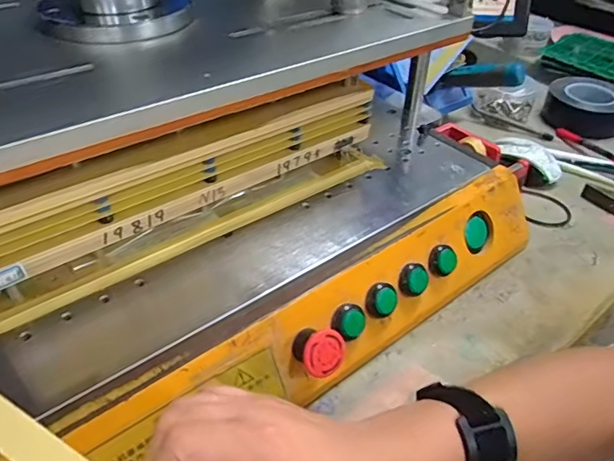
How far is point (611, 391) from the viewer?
0.317 m

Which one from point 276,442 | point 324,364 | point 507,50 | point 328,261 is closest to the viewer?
point 276,442

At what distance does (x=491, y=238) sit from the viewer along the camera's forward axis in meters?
0.554

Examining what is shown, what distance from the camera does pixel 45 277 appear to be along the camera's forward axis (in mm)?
415

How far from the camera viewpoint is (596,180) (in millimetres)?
690

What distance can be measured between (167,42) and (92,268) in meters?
0.215

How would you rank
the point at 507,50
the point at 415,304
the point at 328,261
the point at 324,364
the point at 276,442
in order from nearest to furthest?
1. the point at 276,442
2. the point at 324,364
3. the point at 328,261
4. the point at 415,304
5. the point at 507,50

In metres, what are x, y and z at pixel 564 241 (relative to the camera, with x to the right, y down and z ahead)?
(0.318, 0.014, 0.604)

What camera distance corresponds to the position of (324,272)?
43.9cm

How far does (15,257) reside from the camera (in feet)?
1.209

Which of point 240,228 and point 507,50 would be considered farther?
point 507,50

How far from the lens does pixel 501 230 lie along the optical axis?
56.1 centimetres

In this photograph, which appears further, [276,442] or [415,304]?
[415,304]

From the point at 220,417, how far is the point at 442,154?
0.445m

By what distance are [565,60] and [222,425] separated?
101.4cm

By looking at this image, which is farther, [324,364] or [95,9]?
[95,9]

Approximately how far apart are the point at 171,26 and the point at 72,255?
0.234 m

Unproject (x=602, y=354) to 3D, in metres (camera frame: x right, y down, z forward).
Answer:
(0.205, 0.086, 0.341)

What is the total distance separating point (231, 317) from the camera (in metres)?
0.404

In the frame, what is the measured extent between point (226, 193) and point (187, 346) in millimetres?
147

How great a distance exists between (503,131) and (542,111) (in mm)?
85

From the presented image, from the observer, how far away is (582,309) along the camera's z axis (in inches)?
20.18

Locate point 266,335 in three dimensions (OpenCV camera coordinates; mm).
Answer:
(-32, 84, 401)
